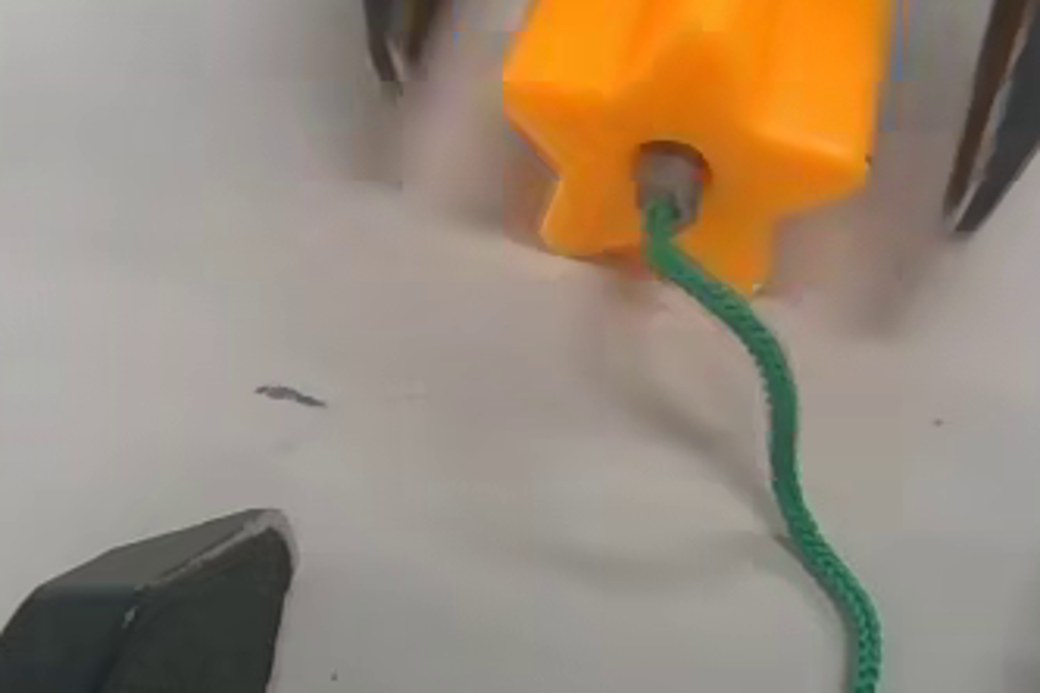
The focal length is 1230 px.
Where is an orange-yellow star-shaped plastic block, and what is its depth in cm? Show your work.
Location: (704, 26)
Edges: (528, 16), (877, 85)
Span in pixels = √((877 - 528)² + (85 - 16)²) = 356 px
Physical span ≈ 3.1 cm
Distance from the camera = focal length × physical span / span in pixels = 1230 × 3.1 / 356 = 10.7 cm
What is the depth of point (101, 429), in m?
0.108
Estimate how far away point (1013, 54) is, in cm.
10.3
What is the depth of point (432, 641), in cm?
10.2
